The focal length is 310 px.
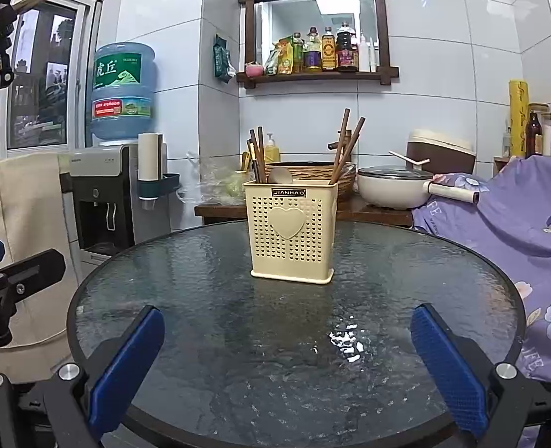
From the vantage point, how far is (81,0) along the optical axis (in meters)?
0.895

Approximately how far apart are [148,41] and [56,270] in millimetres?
1380

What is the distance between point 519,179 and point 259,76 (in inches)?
48.59

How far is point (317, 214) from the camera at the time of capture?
17.92 inches

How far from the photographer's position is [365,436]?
194mm

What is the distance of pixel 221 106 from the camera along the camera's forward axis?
132.5 cm

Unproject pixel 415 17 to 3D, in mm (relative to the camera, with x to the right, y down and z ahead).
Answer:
(684, -1016, 1146)

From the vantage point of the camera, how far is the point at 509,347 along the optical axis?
10.35 inches

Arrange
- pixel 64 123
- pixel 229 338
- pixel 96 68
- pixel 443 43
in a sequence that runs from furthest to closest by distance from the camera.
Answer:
pixel 443 43 → pixel 64 123 → pixel 96 68 → pixel 229 338

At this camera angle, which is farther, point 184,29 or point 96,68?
point 184,29

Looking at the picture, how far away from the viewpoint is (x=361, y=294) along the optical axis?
0.440m

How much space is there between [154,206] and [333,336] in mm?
1015

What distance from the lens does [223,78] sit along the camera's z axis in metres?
1.226

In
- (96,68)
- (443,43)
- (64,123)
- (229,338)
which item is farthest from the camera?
(443,43)

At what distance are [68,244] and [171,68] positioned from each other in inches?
33.90

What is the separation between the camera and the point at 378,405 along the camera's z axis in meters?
0.227

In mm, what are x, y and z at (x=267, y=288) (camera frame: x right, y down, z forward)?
(-13, 101, 473)

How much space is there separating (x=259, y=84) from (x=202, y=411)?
4.932 ft

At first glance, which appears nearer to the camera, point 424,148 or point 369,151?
point 424,148

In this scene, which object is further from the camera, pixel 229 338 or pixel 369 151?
pixel 369 151

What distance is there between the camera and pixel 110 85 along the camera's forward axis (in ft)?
3.118

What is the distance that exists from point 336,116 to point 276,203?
1076 millimetres

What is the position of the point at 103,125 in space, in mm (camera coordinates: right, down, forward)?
(-668, -373, 1008)
